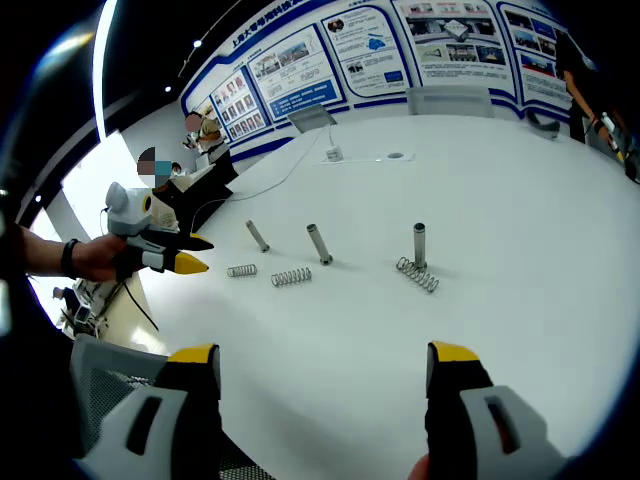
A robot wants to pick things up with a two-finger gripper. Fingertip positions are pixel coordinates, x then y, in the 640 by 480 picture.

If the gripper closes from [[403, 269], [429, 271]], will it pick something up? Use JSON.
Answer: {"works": false, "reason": "misses"}

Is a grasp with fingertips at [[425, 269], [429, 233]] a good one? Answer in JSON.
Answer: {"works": true}

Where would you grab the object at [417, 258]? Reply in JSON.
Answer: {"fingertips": [[407, 249], [431, 251]]}

